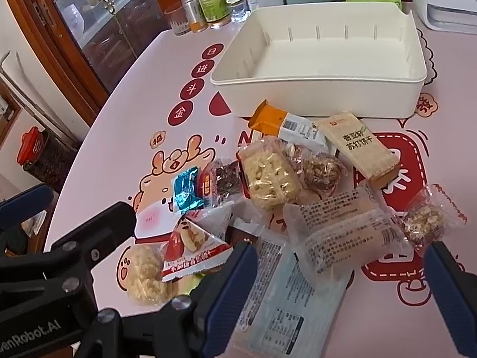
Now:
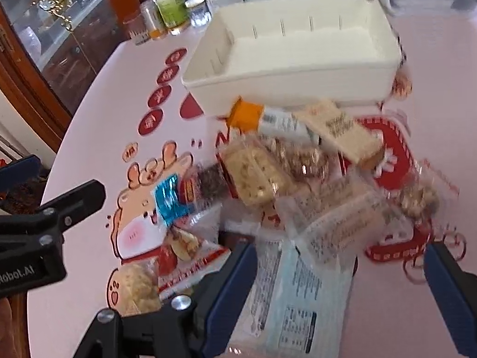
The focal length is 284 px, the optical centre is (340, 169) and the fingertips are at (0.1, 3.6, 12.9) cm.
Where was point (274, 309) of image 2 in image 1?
[264, 308]
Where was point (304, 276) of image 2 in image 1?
[298, 281]
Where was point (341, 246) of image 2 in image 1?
[337, 258]
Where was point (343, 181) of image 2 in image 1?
[350, 195]
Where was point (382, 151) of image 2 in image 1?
[396, 169]
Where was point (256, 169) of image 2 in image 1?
[270, 172]
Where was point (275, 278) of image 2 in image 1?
[270, 279]
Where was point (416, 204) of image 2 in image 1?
[420, 228]
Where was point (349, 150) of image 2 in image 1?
[363, 164]
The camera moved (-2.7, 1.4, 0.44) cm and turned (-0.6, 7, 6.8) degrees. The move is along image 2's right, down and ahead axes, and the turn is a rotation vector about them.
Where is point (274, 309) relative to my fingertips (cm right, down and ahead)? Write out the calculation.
Same point in image 1: (264, 308)
Lens distortion: large, but it mostly cancels out here
With the camera's turn undone = (264, 308) rotated by (0.6, -7, -6.8) degrees = (244, 320)
Parallax in x = 244 - 274 = -30 px
Pixels from centre = 244 - 340 = -96 px
Depth = (focal length * move right - pixels from centre * move ahead) / parallax = (284 * (-2.7) - (-96) * 0.44) / (-30) = (-766.8 - (-42.24)) / (-30) = -724.56 / (-30) = 24.2 cm
Right of the camera ~ -6.3 cm
Down from the camera ~ 13.3 cm
Offset = (right, down, depth) - fingertips = (-6.3, 13.3, 24.2) - (0.1, 3.6, 12.9) = (-6.4, 9.7, 11.3) cm
Between the fingers? no
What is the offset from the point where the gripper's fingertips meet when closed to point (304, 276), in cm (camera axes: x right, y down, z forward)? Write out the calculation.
Same point in image 1: (298, 281)
Lens distortion: small
With the camera's turn undone = (298, 281) rotated by (0.6, -7, -6.8) degrees = (276, 286)
Parallax in x = 276 - 304 = -28 px
Pixels from centre = 276 - 340 = -64 px
Depth = (focal length * move right - pixels from centre * move ahead) / parallax = (284 * (-2.7) - (-64) * 0.44) / (-28) = (-766.8 - (-28.16)) / (-28) = -738.64 / (-28) = 26.4 cm
Right of the camera ~ -3.5 cm
Down from the camera ~ 10.5 cm
Offset = (right, down, depth) - fingertips = (-3.5, 10.5, 26.4) - (0.1, 3.6, 12.9) = (-3.6, 6.9, 13.5) cm
Between the fingers? no
